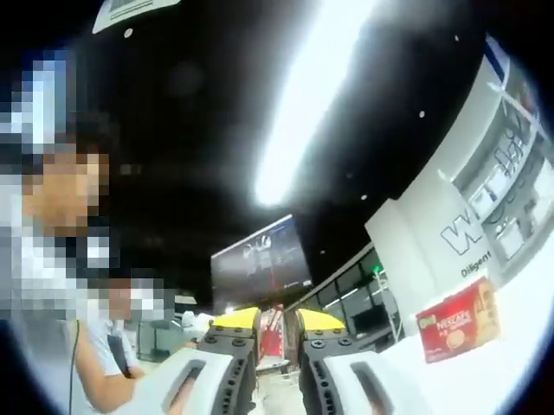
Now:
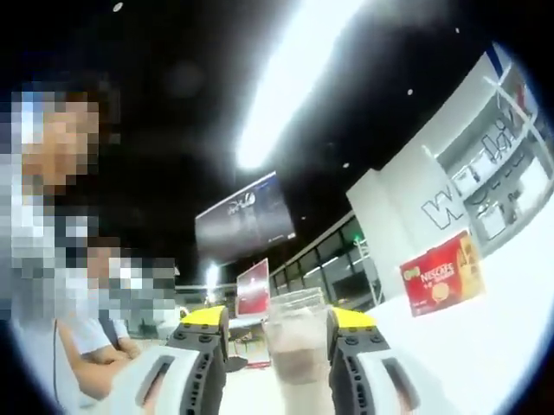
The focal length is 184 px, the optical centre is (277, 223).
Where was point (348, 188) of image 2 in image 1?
[366, 219]
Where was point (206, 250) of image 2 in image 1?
[222, 290]
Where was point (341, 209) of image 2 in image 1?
[360, 241]
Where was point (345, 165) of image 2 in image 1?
[363, 197]
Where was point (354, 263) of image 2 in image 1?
[373, 294]
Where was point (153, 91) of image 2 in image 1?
[169, 123]
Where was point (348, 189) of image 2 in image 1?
[366, 221]
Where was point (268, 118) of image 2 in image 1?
[284, 153]
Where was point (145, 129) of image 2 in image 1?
[163, 161]
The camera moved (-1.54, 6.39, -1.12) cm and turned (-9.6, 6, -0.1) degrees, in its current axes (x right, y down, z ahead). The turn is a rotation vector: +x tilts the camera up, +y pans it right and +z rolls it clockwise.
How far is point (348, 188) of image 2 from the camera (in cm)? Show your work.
Match in image 1: (366, 219)
Lens distortion: too large to triangulate
Depth by eye ≈ 308.0 cm
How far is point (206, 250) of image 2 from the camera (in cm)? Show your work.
Match in image 1: (222, 290)
Lens distortion: too large to triangulate
Depth by eye ≈ 95.7 cm
